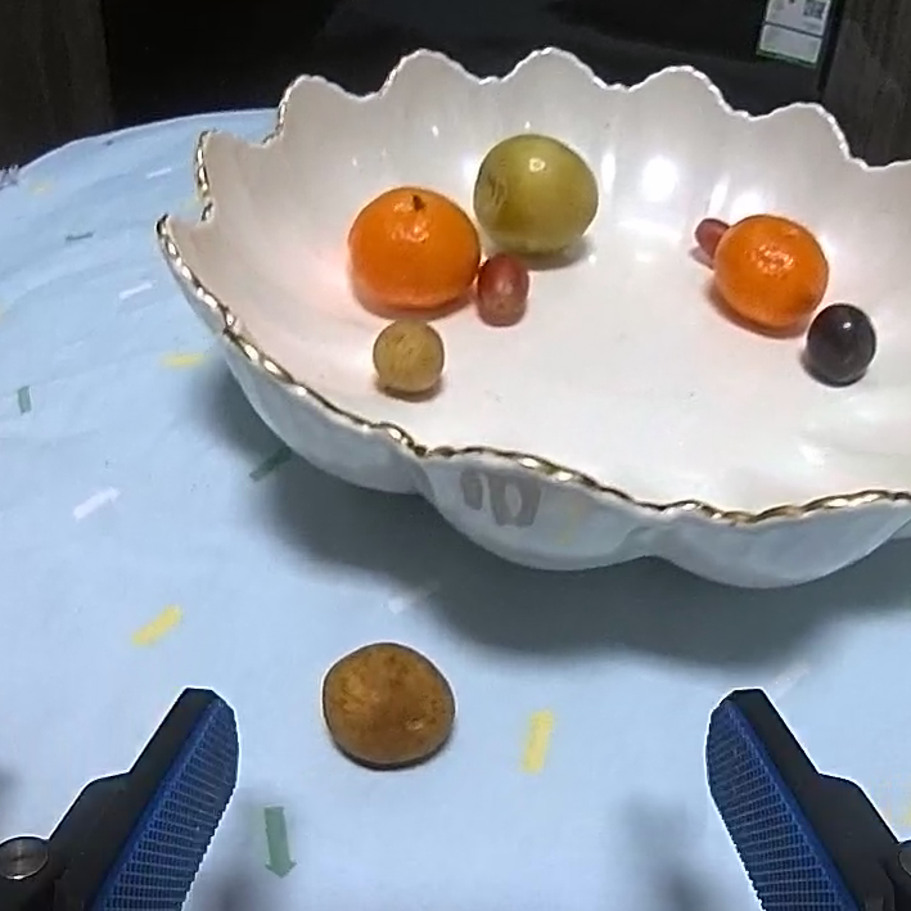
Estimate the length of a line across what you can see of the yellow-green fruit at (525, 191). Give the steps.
Actual size ≈ 4.7 cm
Endpoints: (479, 168), (590, 224)
Size in pixels = √((590 - 479)² + (224 - 168)²) = 124 px
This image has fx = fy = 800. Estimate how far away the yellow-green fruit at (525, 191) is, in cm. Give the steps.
Depth = focal length × actual size / size in pixels = 800 × 4.7 / 124 = 30.3 cm
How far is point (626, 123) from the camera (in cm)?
33.2
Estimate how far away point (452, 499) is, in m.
0.15
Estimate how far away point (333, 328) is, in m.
0.26
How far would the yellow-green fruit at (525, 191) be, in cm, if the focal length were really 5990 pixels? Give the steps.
Depth = focal length × actual size / size in pixels = 5990 × 4.7 / 124 = 227.0 cm
